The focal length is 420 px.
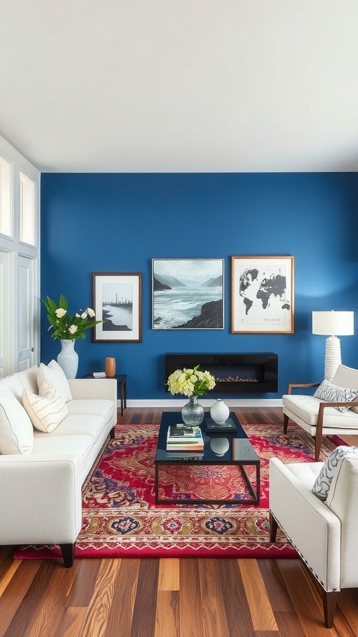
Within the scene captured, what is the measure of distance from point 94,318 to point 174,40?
3.65 meters

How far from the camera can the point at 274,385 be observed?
5.52 metres

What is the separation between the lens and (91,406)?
13.2 feet

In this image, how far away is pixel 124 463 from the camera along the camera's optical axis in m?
3.73

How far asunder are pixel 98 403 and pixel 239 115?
120 inches

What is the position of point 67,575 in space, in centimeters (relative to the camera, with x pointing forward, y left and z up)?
(221, 59, -135)

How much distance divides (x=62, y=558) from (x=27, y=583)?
25 cm

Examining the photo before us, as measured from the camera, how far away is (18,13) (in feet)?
8.25

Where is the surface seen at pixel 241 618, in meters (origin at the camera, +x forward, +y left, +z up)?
(1.89, -0.28, -1.35)

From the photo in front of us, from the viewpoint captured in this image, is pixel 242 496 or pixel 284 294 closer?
pixel 242 496

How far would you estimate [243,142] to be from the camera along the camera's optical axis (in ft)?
15.0

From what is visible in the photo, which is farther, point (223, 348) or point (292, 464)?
point (223, 348)

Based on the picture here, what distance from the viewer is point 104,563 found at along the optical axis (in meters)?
2.31

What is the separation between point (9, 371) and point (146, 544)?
2.92 metres

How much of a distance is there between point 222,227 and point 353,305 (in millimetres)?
2101

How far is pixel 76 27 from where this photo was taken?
2619 millimetres

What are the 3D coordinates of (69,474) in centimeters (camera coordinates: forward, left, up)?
(222, 58, -83)

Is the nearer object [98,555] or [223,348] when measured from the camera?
[98,555]

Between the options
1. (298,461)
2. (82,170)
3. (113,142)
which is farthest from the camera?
(82,170)

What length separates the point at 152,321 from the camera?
572cm

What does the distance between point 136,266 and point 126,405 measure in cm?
191

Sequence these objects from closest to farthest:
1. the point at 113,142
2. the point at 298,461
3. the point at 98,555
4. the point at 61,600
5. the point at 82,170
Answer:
the point at 61,600
the point at 98,555
the point at 298,461
the point at 113,142
the point at 82,170

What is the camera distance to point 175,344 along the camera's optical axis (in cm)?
575
